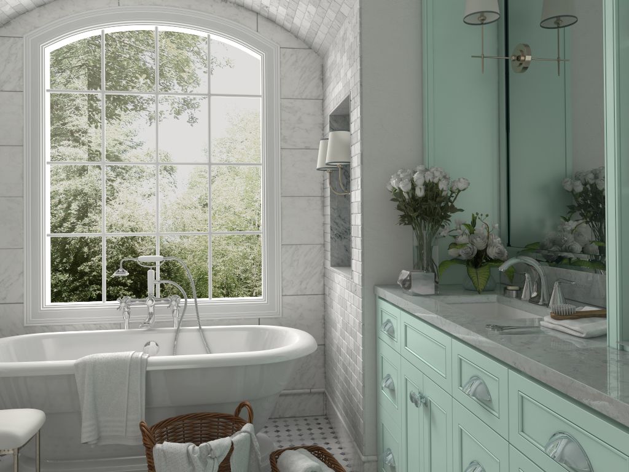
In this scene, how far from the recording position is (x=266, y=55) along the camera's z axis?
413 cm

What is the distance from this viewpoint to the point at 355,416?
10.3ft

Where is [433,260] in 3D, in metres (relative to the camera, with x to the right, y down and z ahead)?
(0.60, 0.24, 2.75)

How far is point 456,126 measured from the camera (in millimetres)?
3018

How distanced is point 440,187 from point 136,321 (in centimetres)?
249

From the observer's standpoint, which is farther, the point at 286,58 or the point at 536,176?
the point at 286,58

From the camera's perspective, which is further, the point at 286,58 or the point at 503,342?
the point at 286,58

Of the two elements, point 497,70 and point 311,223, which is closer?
point 497,70

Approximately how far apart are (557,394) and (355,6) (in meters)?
2.40

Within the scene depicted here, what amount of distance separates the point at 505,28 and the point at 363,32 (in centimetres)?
78

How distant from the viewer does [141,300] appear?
3809 millimetres

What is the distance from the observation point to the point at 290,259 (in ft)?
13.6

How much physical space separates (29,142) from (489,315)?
3283mm

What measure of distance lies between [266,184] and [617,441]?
3236mm

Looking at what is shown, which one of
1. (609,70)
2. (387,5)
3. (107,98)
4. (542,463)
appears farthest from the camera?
(107,98)

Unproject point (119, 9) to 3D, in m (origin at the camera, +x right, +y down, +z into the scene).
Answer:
(-1.42, -1.48, 3.97)

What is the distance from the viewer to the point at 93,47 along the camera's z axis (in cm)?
881

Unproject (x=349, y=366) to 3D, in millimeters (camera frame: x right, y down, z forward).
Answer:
(214, 929, 3295)

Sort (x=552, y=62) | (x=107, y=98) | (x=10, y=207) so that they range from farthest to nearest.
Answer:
(x=107, y=98) > (x=10, y=207) > (x=552, y=62)

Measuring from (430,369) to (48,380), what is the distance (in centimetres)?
202

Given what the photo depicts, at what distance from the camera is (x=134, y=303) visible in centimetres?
380

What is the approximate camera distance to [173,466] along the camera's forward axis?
239 cm

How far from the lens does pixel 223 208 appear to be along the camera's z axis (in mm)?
9100
